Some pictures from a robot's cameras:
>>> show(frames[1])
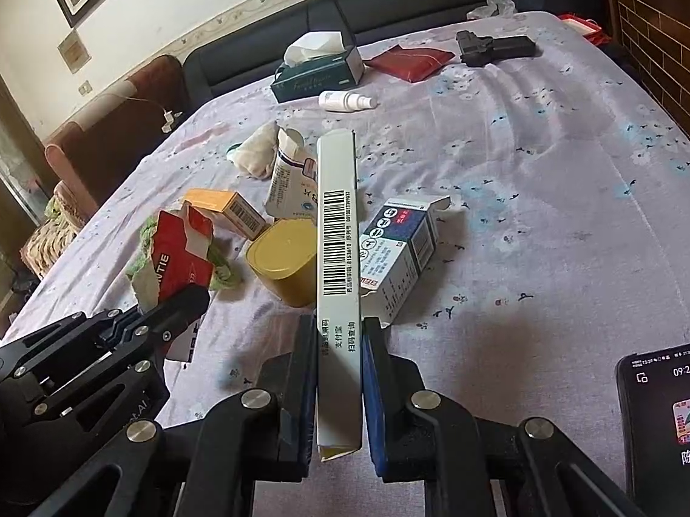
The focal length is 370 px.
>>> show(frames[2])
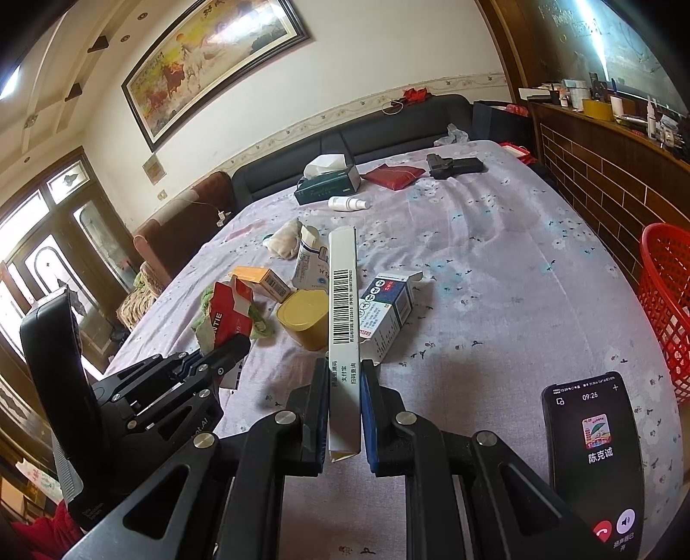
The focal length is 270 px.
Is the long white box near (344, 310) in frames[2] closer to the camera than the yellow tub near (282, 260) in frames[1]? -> Yes
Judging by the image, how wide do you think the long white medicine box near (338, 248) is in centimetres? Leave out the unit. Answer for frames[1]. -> 1.4
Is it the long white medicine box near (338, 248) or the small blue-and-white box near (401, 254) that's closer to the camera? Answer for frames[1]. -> long white medicine box
